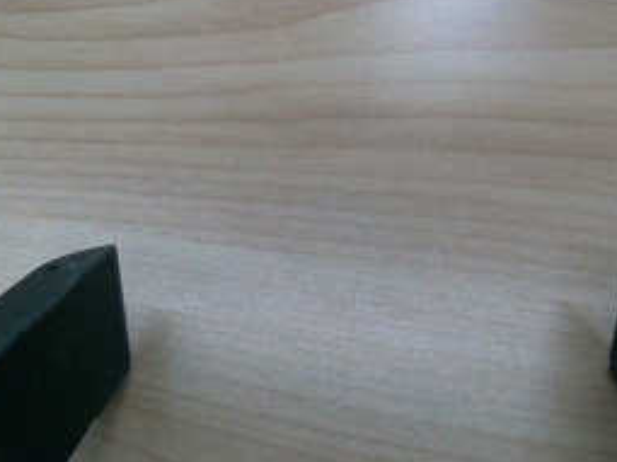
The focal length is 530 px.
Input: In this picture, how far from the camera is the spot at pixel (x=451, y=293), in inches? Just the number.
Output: 4.1
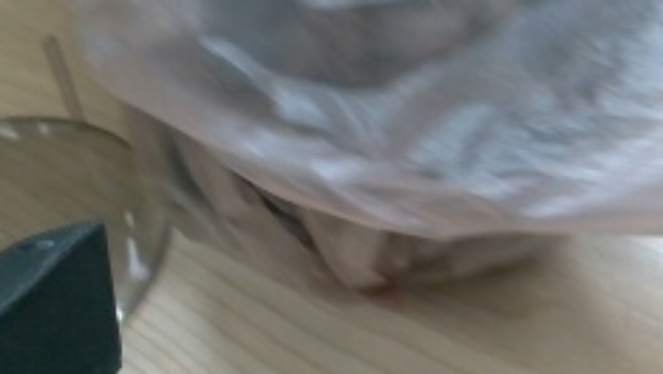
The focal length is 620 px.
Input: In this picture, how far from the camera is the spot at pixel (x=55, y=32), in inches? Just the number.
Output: 12.5
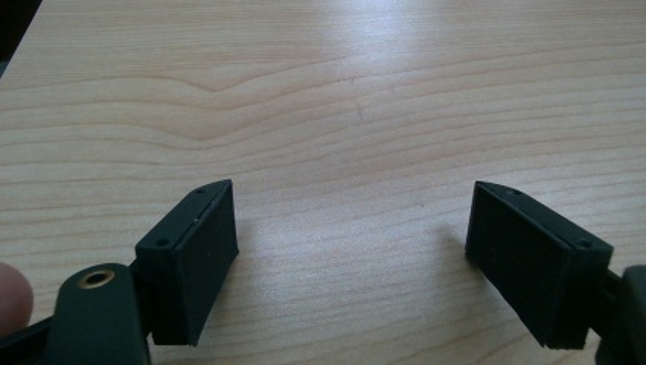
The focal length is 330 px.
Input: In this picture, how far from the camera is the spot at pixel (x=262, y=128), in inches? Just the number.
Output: 5.1
